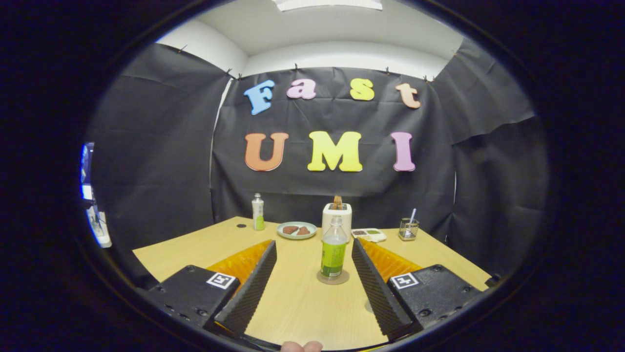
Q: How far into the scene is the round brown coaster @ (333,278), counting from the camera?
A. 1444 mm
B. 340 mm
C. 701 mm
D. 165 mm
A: B
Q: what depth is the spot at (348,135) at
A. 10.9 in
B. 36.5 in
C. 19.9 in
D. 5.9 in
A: B
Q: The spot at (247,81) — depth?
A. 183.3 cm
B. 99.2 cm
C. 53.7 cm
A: B
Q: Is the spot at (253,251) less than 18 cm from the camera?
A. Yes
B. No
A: A
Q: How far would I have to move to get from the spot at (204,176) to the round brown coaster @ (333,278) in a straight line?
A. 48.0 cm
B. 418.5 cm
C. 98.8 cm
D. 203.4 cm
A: C
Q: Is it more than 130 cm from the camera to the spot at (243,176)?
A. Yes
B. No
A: B
